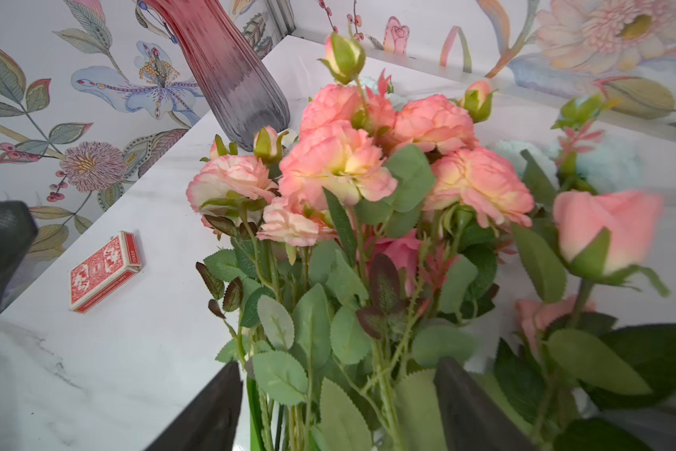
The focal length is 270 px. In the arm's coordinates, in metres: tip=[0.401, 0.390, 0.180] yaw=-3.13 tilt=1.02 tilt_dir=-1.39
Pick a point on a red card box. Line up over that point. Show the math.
Red card box: pixel (103, 270)
Going straight down, the gripper lands at: (372, 387)
Offset right in the picture: about -0.367 m
Offset up in the picture: about 0.128 m
Picture right, in the arm's axes = (cos(yaw), sin(yaw)) = (cos(-3.13), sin(-3.13)) = (-1.000, -0.012)
Picture up, in the arm's axes = (-sin(yaw), cos(yaw)) = (0.012, -1.000)
Move = offset right * picture right + offset up * picture up = -0.367 * (-1.000, -0.012) + 0.128 * (0.012, -1.000) = (0.369, -0.124) m
New position = tip + move = (0.401, 0.390) + (0.369, -0.124) = (0.770, 0.266) m
Distance to move = sqrt(0.369^2 + (-0.124)^2) = 0.389 m
Lined up already (within 0.02 m)? 0.389 >= 0.02, so no
